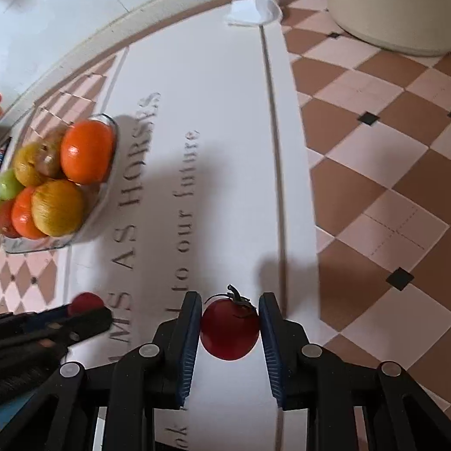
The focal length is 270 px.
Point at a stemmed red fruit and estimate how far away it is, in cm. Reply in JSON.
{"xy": [229, 325], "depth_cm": 11.6}
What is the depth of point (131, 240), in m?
0.223
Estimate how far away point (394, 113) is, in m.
0.164
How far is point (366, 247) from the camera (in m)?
0.152
